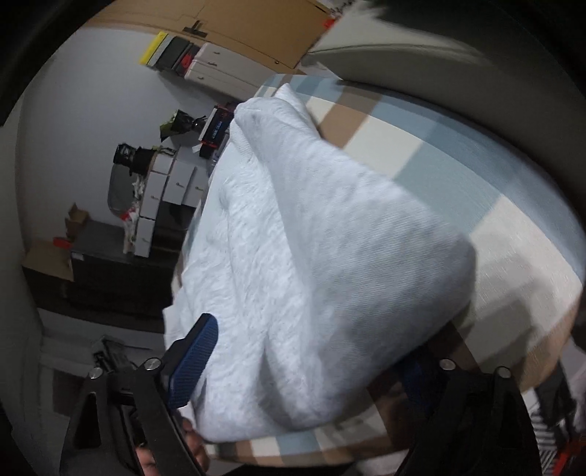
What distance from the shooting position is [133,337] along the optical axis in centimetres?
233.8

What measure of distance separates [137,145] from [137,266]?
1073mm

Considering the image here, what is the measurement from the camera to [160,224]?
1856 millimetres

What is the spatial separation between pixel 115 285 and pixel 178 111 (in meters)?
1.77

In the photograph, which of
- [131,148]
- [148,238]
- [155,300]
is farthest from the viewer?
[155,300]

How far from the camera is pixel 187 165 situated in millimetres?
1334

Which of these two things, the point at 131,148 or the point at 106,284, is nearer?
the point at 131,148

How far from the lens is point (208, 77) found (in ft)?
3.10

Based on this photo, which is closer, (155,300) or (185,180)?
(185,180)

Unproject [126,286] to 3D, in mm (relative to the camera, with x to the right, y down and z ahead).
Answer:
(-1765, 337, 1794)

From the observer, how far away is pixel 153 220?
1464 mm

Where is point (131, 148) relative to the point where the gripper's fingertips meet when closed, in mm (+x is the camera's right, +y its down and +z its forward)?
(-1203, -783, 1022)

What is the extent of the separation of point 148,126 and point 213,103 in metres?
0.58

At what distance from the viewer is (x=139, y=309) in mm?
2135

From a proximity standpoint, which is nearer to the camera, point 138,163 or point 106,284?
point 138,163

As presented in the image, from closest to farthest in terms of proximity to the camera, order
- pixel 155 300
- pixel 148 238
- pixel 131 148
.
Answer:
1. pixel 131 148
2. pixel 148 238
3. pixel 155 300

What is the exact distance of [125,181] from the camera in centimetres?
145.1

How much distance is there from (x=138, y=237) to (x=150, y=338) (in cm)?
182.5

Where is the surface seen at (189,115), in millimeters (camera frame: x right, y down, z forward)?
(-836, -1040, 1329)

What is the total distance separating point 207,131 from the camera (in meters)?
1.06

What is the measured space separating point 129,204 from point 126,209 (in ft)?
0.25

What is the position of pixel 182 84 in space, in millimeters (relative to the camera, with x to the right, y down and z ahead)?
(-917, -1331, 1224)

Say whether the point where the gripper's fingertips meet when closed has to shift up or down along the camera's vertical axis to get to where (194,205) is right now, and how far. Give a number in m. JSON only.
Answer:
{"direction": "up", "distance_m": 0.399}

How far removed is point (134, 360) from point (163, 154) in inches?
112.49

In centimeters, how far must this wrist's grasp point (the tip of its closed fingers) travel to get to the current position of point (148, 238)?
187.0

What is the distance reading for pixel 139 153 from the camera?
1.19 meters
